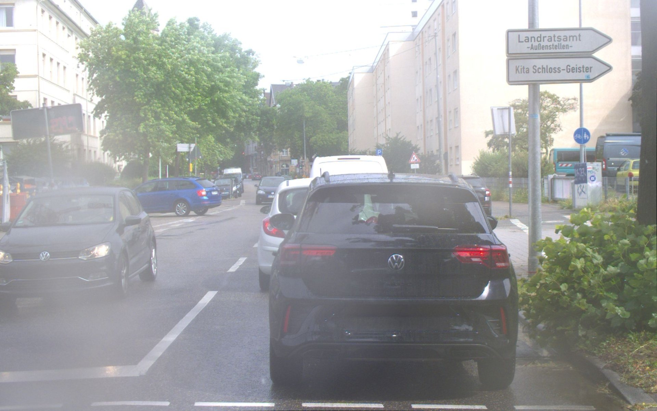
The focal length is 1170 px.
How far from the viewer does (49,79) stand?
77086 millimetres

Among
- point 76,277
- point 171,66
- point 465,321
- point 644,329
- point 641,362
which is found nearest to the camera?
point 465,321

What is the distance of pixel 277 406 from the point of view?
785 cm

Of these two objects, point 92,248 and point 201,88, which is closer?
point 92,248

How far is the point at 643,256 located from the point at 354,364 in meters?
3.13

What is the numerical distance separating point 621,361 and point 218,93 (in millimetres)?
58899

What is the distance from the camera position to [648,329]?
9.51 metres

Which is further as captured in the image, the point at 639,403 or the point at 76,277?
the point at 76,277

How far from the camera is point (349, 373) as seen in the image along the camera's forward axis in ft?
26.0

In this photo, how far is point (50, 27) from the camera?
255 ft

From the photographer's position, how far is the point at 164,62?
66087 mm

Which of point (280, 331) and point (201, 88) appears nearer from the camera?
point (280, 331)

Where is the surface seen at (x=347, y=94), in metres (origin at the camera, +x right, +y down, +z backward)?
(0.29, -1.43, -15.80)

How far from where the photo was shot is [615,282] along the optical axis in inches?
379

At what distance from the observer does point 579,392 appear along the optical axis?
9.48m

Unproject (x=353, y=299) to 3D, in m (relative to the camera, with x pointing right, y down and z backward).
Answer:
(0.19, 0.66, -7.93)

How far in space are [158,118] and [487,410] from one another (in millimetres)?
57454

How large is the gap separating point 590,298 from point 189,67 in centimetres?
5527

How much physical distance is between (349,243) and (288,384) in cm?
103

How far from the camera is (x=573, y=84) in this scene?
51.2 feet

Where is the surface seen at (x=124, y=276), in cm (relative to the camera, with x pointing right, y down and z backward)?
(-257, 95, -1489)

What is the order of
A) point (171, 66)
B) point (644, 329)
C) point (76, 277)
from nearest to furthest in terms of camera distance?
point (644, 329)
point (76, 277)
point (171, 66)

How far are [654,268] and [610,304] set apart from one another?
20.2 inches
